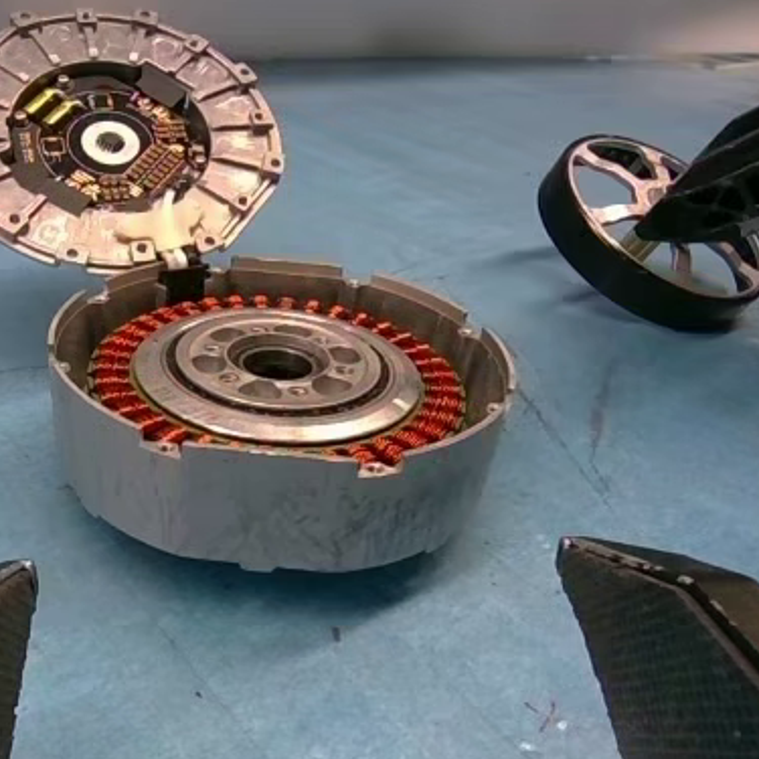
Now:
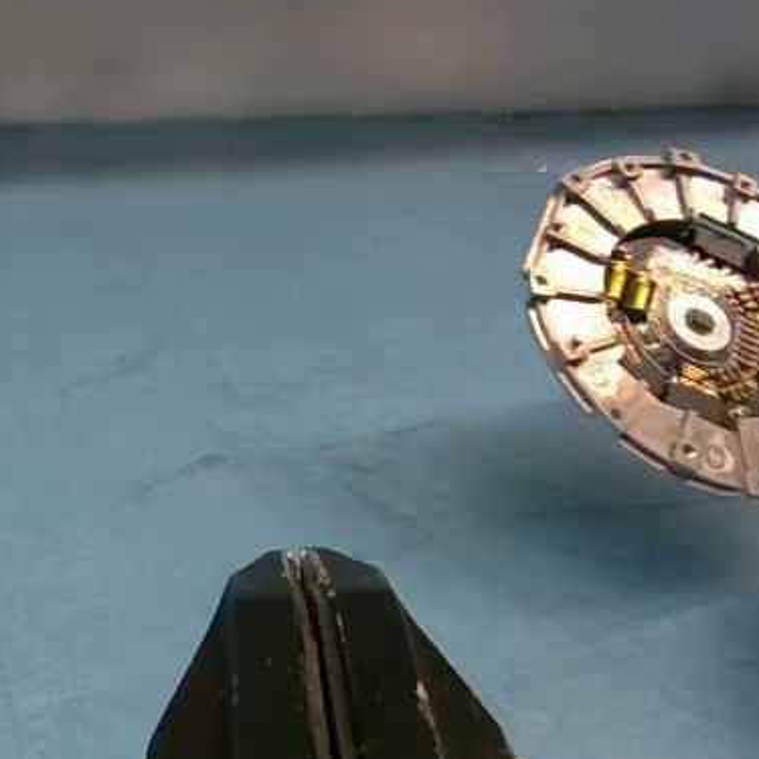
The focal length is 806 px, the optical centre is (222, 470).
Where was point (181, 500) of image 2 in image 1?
out of view
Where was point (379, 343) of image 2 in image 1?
out of view
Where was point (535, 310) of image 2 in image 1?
moved
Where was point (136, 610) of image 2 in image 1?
out of view
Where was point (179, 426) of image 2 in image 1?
out of view
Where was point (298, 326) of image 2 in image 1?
out of view
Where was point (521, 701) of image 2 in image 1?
out of view
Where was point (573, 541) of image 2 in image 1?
out of view
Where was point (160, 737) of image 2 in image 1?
on the gripper
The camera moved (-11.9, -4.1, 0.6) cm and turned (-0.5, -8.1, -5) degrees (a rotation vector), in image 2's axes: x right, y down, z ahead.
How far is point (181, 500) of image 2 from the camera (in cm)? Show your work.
Match in image 1: out of view, so can't triangulate
Depth ≈ 19.9 cm
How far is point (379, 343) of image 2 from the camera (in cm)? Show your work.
Match in image 1: out of view, so can't triangulate
Depth ≈ 27.3 cm
